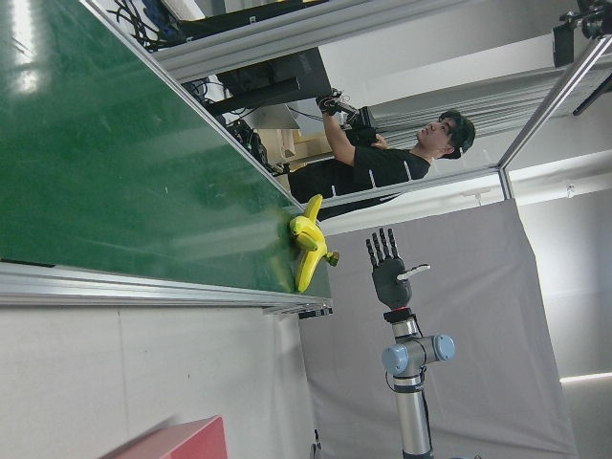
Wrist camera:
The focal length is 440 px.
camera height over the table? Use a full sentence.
The camera is 23.1 centimeters above the table.
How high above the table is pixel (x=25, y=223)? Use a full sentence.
Measured up from the table, pixel (x=25, y=223) is at 0.0 centimeters.
